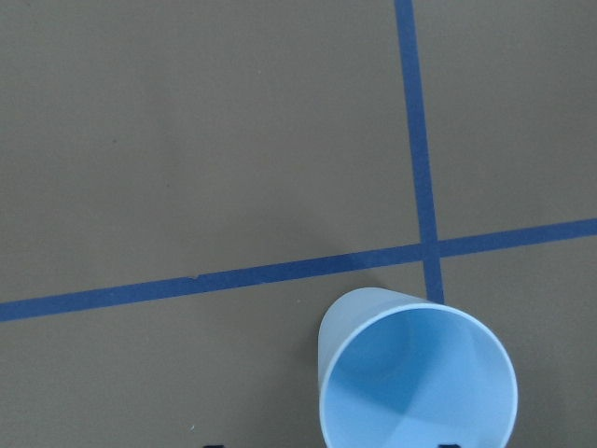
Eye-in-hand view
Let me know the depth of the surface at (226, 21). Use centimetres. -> Depth: 22.9 centimetres.
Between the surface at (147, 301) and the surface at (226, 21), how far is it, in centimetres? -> Roughly 15.5 centimetres.
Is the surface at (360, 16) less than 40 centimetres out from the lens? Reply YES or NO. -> YES.
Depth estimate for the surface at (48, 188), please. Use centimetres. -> 22.6 centimetres or so.
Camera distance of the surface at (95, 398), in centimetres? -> I'd say 23.4 centimetres.
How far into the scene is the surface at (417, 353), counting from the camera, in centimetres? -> About 23.3 centimetres.
